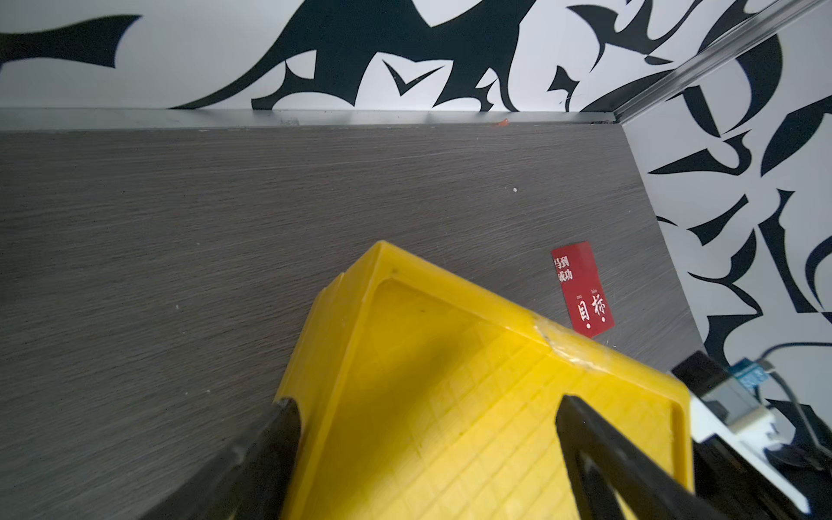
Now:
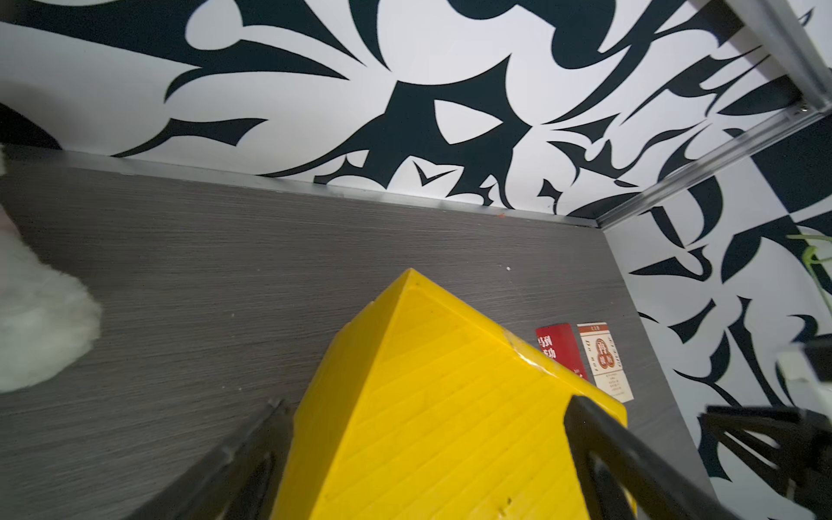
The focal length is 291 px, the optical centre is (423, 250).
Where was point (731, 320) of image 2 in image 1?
[764, 217]
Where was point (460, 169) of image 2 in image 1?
[449, 65]
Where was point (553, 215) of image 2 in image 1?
[564, 113]
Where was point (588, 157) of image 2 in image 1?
[618, 27]
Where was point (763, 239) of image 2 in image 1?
[826, 116]
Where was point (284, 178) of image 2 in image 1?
[210, 108]
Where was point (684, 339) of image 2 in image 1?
[704, 241]
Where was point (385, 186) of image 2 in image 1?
[352, 102]
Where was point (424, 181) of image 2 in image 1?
[402, 88]
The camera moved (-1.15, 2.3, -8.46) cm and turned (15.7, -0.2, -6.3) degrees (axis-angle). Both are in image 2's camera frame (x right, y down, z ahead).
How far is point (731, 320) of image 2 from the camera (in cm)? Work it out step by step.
Same point in image 1: (764, 217)
Lens distortion: small
Without the rotation = (764, 217) rotated by (-15.7, 0.2, 6.3) degrees = (772, 336)
Disparity in x = 772 - 731 = 41 px
Pixels from centre = 772 - 423 = 349 px
Depth = (focal length · move right - pixels from centre · move ahead) / disparity = (291 · (-1.15) - 349 · (-8.46)) / 41 = (-334.65 - (-2952.54)) / 41 = 2617.89 / 41 = 63.9 cm
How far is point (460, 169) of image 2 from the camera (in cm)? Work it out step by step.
Same point in image 1: (449, 65)
Lens distortion: small, but non-square pixels can throw off triangulation
Depth by eye ≈ 50.6 cm
